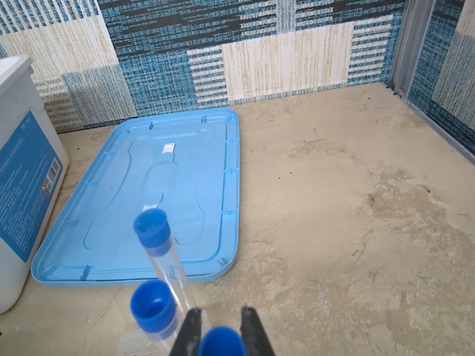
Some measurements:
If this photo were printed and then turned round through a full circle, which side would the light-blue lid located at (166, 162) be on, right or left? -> left
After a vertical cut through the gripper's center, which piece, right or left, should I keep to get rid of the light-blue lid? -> right
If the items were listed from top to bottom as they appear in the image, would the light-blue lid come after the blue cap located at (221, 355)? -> no
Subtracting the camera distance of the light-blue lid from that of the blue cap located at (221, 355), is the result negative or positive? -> negative
